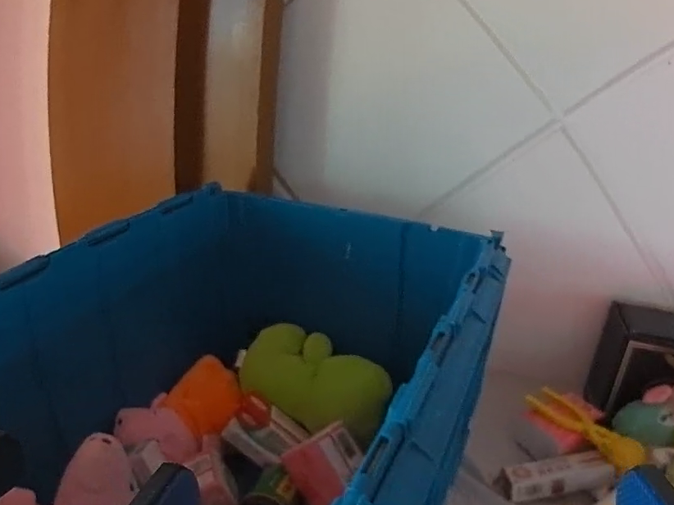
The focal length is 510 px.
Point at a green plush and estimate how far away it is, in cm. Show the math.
Pixel: (293, 368)
Edge pixels: (295, 419), (332, 354)
Apparent span = √((332 - 295)² + (419 - 354)²) = 75 px
Actual span ≈ 9.1 cm
Distance = focal length × actual span / apparent span = 510 × 9.1 / 75 = 61.9 cm
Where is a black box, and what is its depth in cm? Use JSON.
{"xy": [639, 334], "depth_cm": 66.5}
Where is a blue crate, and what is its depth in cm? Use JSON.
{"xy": [93, 327], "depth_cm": 45.7}
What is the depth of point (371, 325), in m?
0.653
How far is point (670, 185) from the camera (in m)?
0.678
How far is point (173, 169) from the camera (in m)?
0.659
